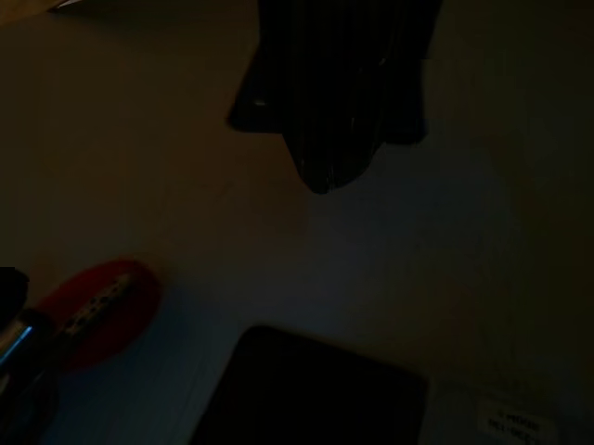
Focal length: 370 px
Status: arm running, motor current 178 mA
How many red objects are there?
There is one red object.
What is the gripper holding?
Nothing that can be seen
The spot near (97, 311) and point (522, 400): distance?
13.4 centimeters.
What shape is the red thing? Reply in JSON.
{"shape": "oval"}
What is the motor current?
178 mA
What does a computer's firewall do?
It filters network traffic to block unwanted connections.
